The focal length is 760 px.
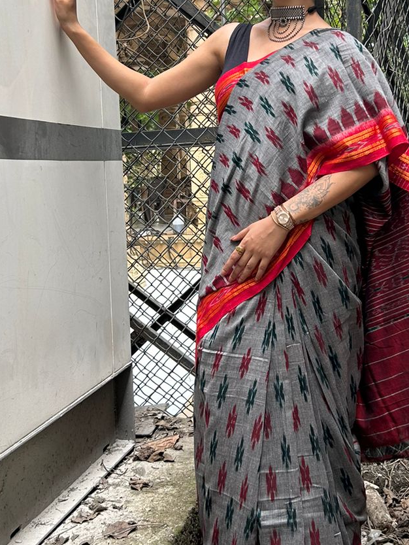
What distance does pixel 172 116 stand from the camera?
3.79 m

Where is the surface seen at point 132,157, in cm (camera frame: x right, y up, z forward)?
(-37, 59, 393)

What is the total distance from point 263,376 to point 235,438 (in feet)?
0.64

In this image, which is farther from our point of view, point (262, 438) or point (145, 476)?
point (145, 476)

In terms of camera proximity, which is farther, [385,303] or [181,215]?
[181,215]

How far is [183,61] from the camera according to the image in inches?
90.2

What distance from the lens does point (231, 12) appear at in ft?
12.3

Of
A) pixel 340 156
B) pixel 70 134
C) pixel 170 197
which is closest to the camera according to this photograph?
pixel 340 156

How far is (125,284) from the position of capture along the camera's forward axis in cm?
296

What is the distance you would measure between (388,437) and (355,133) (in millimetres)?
968

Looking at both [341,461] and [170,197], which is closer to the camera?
[341,461]

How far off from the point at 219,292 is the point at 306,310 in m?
0.25

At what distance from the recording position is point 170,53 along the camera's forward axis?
3.85 metres

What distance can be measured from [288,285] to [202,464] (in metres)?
0.58

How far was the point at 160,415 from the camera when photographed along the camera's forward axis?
3412 millimetres

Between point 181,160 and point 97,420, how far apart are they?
4.94ft

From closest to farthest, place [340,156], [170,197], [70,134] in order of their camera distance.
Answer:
[340,156] → [70,134] → [170,197]

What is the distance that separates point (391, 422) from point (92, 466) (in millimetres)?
1070

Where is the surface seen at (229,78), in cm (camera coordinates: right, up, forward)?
(7, 55, 215)

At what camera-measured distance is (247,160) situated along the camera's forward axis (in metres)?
2.08

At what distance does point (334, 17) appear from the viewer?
3.86m

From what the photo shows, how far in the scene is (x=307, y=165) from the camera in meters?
2.07

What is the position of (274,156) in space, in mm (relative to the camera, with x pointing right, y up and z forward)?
(191, 315, 2055)
